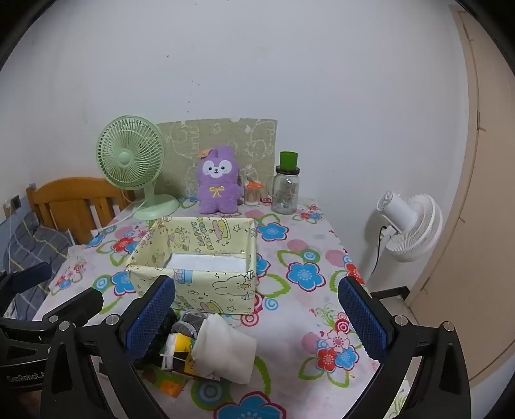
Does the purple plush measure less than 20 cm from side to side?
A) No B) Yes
B
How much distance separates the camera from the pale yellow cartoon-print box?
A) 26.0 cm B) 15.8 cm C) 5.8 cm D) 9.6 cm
A
